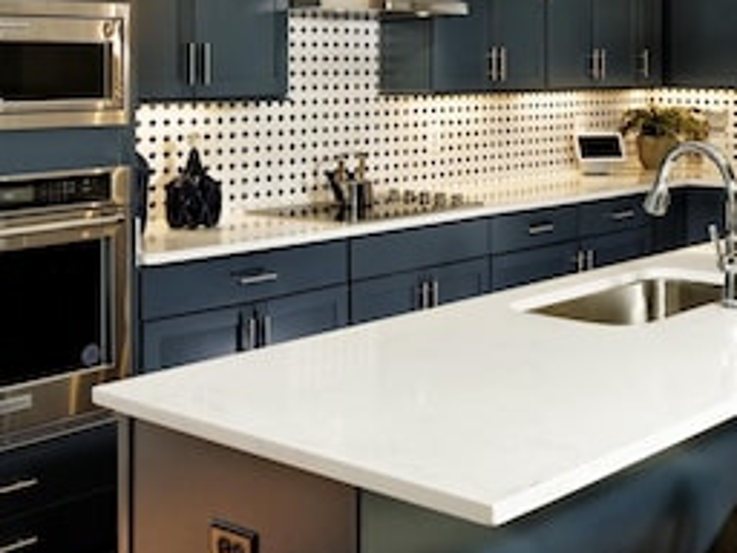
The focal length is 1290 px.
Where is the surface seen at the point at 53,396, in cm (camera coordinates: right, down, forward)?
(-86, 32, 384)

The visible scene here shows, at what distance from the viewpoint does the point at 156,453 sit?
2.37 m

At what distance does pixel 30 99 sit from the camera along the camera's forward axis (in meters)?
3.66

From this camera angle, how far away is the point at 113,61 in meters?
3.84

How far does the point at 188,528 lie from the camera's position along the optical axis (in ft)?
7.61

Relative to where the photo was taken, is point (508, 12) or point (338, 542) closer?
point (338, 542)

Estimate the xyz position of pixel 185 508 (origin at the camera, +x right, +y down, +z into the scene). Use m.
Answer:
(-0.30, 0.39, 2.32)

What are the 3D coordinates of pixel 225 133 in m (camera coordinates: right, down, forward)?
(-0.51, -0.53, 4.87)

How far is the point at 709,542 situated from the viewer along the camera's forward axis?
272cm

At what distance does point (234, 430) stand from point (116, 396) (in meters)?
0.33

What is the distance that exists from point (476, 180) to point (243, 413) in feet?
12.7

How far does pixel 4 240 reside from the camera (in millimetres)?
3659

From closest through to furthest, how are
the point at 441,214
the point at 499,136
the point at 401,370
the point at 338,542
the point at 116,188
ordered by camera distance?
the point at 338,542, the point at 401,370, the point at 116,188, the point at 441,214, the point at 499,136

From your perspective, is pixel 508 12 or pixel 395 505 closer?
pixel 395 505

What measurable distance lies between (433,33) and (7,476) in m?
2.46

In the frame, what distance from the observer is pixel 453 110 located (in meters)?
5.81

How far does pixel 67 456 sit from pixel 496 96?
2.87m

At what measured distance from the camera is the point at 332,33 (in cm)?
519

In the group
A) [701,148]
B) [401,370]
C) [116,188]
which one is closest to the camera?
[401,370]

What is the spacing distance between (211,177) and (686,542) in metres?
2.62

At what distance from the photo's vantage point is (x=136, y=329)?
4020 mm

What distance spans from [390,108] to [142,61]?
1.47 m
